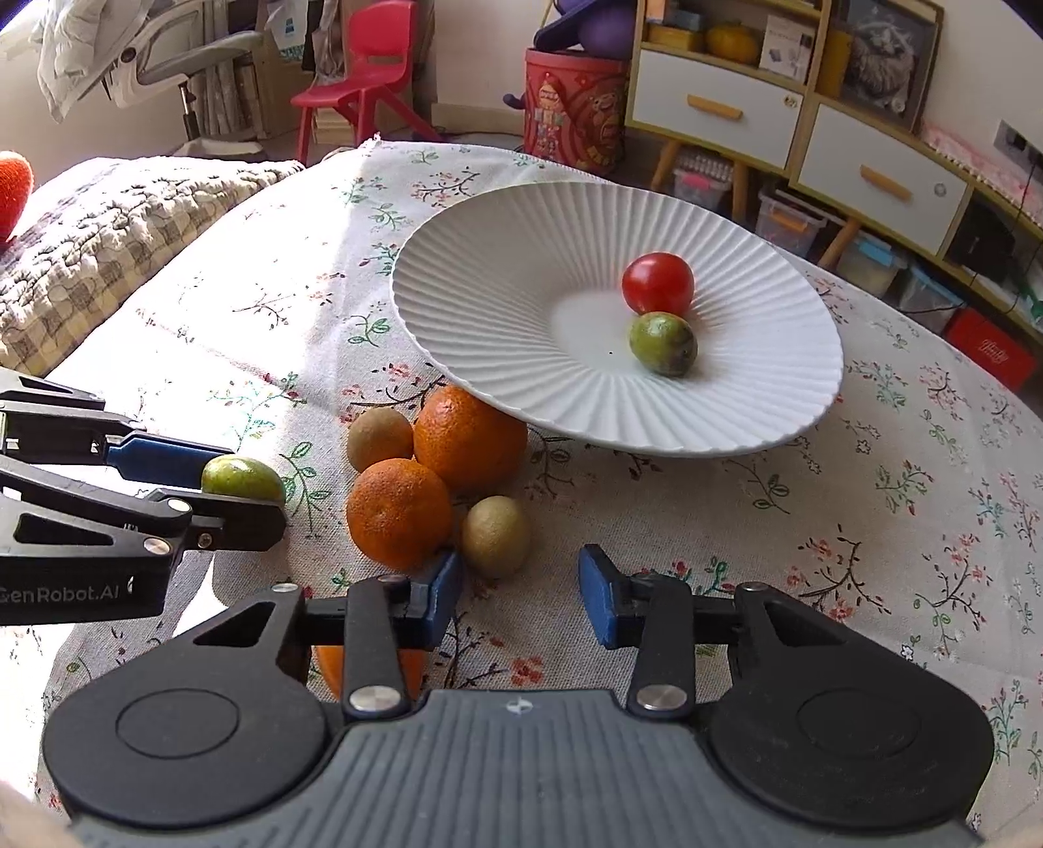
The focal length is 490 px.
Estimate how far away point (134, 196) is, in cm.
26.6
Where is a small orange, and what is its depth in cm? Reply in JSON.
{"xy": [399, 511], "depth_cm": 14.7}
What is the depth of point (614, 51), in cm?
80.9
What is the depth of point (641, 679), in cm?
6.1
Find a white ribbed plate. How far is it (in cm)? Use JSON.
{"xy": [505, 287], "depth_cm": 23.2}
